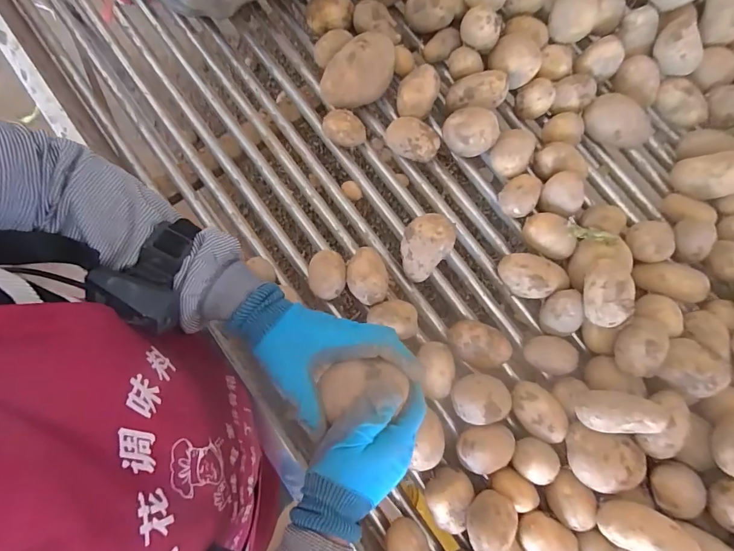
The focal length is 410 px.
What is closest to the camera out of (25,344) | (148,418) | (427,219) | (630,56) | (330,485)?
(25,344)

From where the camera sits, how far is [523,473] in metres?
0.473

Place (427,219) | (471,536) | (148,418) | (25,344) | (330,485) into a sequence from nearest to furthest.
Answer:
(25,344) < (148,418) < (330,485) < (471,536) < (427,219)

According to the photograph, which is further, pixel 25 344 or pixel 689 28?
pixel 689 28

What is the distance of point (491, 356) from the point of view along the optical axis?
19.48 inches

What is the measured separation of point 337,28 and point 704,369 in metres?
0.621

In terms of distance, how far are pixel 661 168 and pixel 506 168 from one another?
0.780 ft

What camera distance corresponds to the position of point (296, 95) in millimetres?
611

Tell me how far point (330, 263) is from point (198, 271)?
0.684 feet

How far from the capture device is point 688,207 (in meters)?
0.560

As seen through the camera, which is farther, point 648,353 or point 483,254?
point 483,254

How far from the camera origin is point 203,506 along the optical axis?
284 mm

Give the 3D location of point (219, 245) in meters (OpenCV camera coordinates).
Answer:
(-0.127, -0.026, 0.351)

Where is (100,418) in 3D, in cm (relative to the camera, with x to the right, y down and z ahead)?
(-15.6, 8.4, 23.9)

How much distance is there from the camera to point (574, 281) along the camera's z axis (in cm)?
52.0

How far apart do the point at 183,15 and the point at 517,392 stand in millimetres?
718

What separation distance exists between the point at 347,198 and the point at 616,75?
0.422 m

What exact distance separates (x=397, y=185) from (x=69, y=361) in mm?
452

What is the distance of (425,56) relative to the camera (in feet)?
1.970

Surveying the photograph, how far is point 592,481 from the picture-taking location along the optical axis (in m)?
0.448

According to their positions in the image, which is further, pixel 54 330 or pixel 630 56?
pixel 630 56

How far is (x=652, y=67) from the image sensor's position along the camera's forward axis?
555mm

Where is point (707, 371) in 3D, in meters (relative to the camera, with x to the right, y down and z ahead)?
(0.368, 0.104, 0.441)
